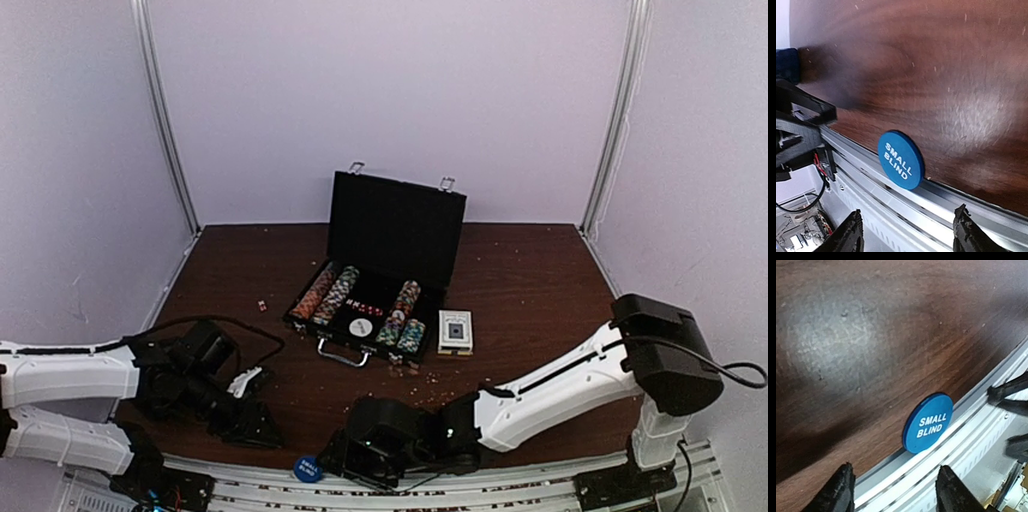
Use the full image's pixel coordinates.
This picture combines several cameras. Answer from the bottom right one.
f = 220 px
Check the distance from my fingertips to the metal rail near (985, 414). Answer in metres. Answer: 0.168 m.
